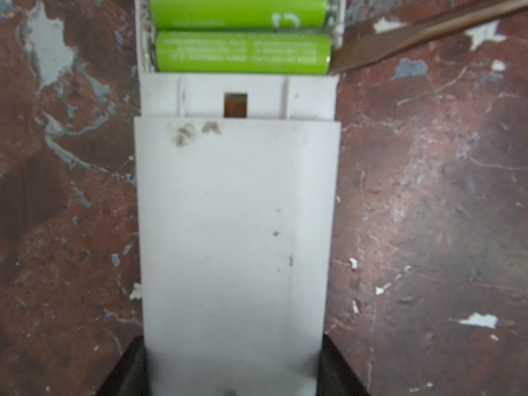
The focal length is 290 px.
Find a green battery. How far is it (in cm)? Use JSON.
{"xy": [222, 4], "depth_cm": 6.8}
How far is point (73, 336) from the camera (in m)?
0.10
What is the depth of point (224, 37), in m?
0.07
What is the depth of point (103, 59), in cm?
8.7
